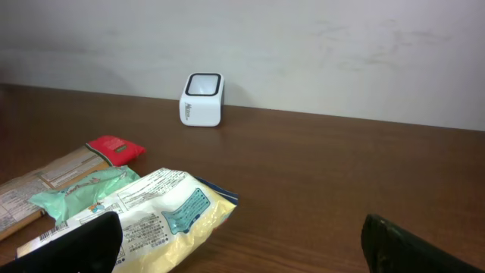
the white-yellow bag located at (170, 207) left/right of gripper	left
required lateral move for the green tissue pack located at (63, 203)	left
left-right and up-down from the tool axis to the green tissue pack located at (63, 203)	left by 210 mm / down by 121 mm
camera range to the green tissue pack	287 mm
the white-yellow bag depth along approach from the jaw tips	160 mm
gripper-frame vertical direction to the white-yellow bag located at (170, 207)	down
